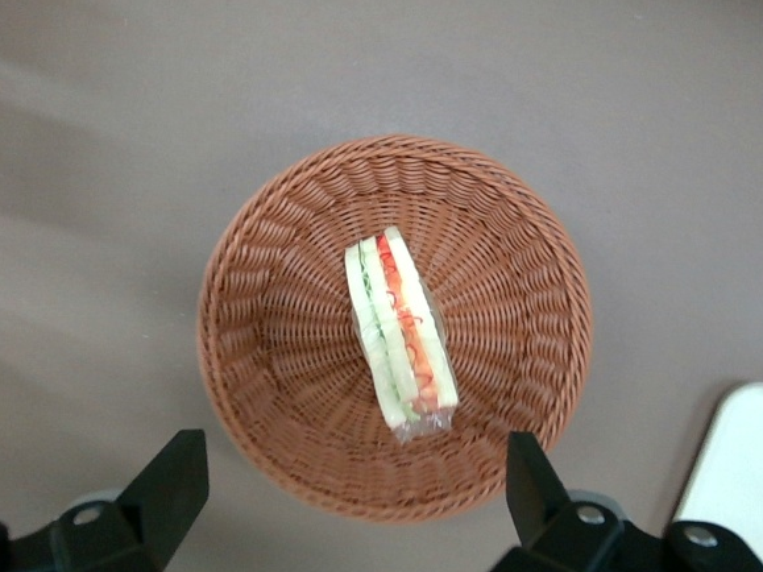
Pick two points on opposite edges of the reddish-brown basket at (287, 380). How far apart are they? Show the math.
Physical size ≈ 28.9 cm
Edge pixels: (257, 465), (531, 191)
Apparent size = √((531 − 257)² + (465 − 191)²) = 387 px
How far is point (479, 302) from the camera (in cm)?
41.5
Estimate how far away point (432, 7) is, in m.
0.41
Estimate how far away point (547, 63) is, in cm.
41.6
